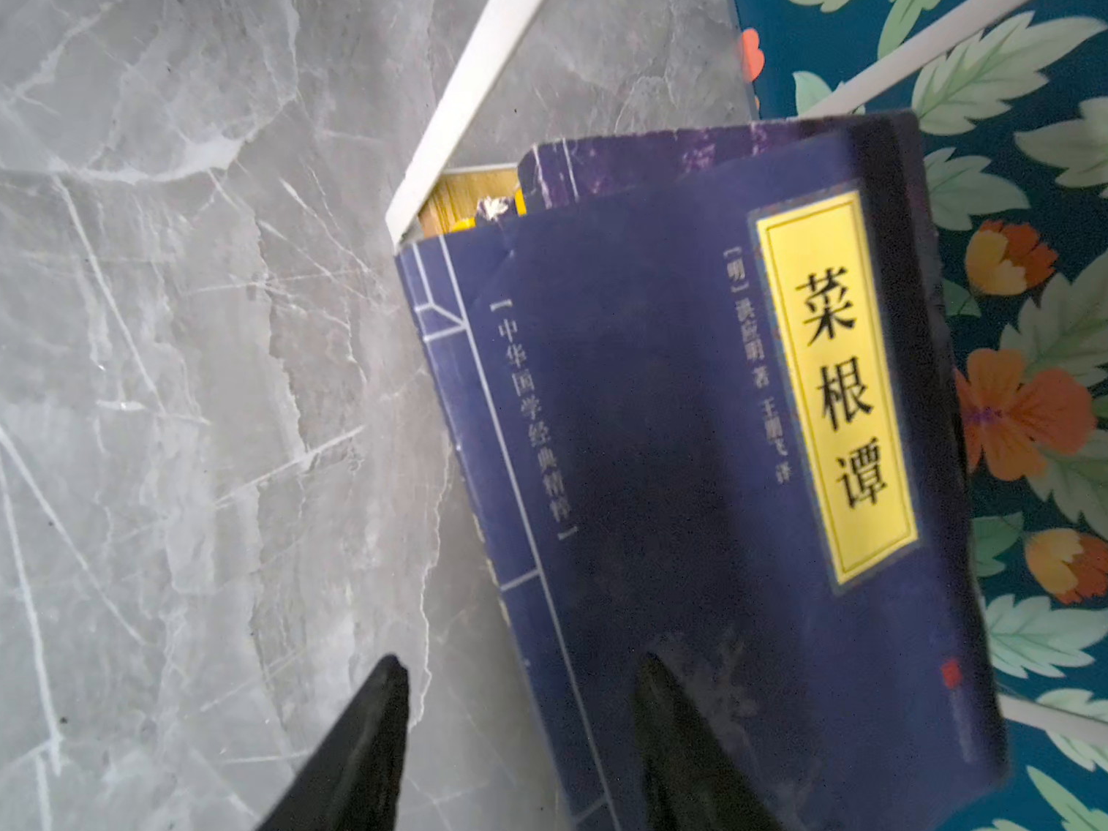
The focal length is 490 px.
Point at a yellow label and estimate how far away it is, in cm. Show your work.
Pixel: (816, 258)
Endpoints: (806, 206), (882, 560)
Apparent span = sqrt((882 - 806)**2 + (560 - 206)**2) = 362 px
Physical span ~ 9.1 cm
Distance from the camera = focal length * physical span / apparent span = 490 * 9.1 / 362 = 12.3 cm
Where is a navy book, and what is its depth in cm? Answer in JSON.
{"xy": [684, 352], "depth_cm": 11.4}
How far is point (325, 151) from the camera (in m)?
0.185
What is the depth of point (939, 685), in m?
0.141
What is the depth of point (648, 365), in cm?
11.1
